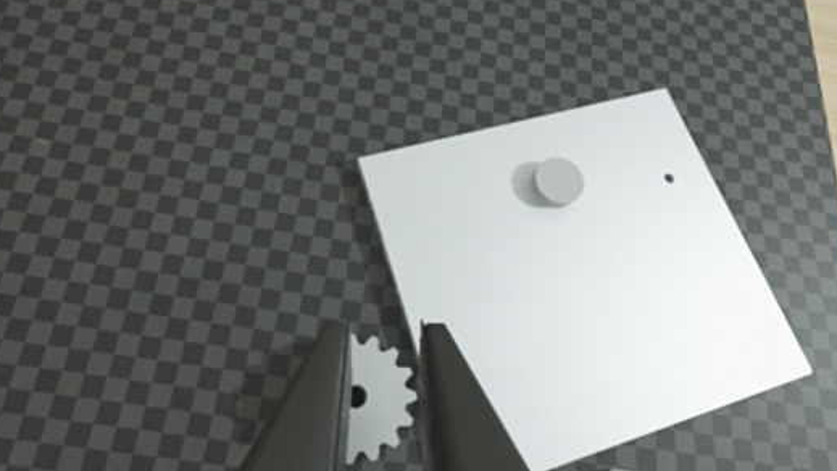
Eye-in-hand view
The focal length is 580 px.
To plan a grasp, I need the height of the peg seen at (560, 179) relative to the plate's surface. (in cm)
0.8

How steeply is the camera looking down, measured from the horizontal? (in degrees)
71

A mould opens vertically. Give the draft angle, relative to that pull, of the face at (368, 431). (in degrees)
90

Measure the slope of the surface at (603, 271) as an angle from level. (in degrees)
0

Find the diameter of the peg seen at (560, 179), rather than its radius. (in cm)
2.7

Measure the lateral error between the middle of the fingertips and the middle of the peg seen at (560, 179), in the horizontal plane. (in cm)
15.2

